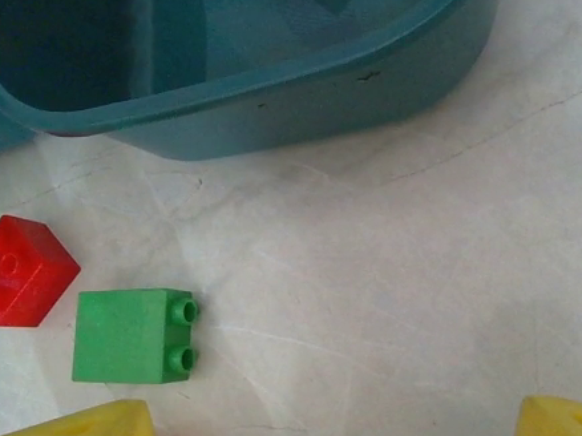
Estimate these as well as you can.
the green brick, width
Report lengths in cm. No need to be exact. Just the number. 4
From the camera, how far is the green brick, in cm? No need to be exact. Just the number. 18
